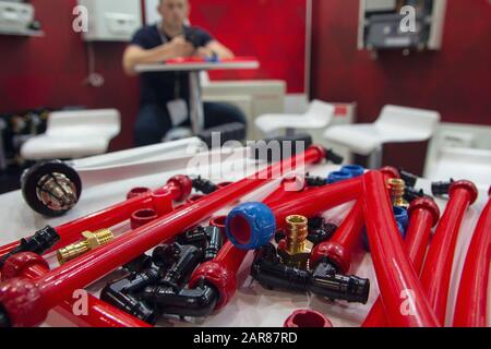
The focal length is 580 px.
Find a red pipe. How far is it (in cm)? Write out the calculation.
Location: (393, 261)
Endpoints: (367, 173), (414, 326)
Apparent size = √((414 - 367)² + (326 - 173)²) = 160 px
Real size ≈ 18.0 cm
Distance from the camera = focal length × real size / apparent size = 580 × 18.0 / 160 = 65.2 cm
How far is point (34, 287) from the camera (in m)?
0.627
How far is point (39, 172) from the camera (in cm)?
95.4
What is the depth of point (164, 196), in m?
0.949
